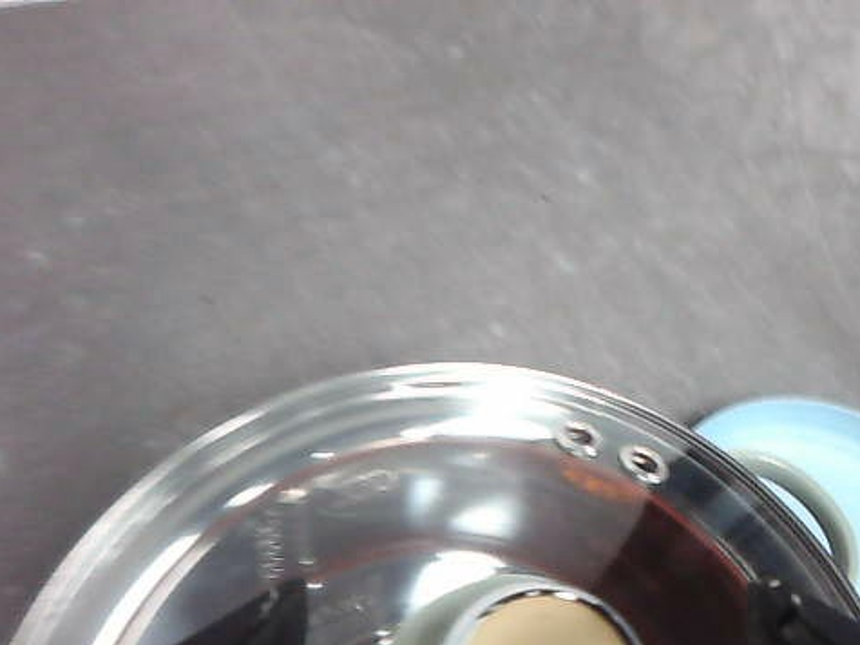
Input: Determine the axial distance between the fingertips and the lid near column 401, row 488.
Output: 0.138m more.
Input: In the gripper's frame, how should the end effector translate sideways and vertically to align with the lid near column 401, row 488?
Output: Go 0.043m left and 0.042m down.
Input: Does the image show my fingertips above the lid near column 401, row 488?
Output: No.
